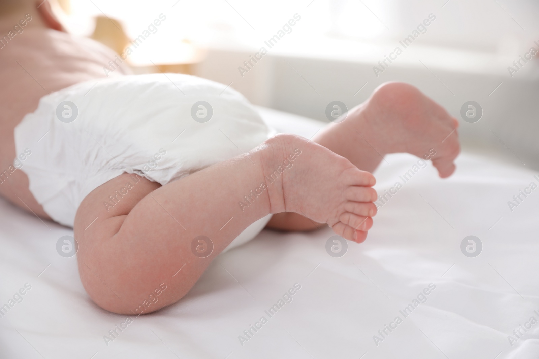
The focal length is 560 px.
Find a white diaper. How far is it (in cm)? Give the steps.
Position in the image: (133, 136)
Opposite edges: (17, 151), (260, 119)
Apparent size = √((260 − 17)² + (151 − 119)²) = 245 px
Actual size ≈ 17.0 cm
Depth = focal length × actual size / apparent size = 560 × 17.0 / 245 = 38.9 cm
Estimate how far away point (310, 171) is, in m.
0.338
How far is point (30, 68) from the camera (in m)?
0.469
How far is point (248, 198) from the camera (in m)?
0.337
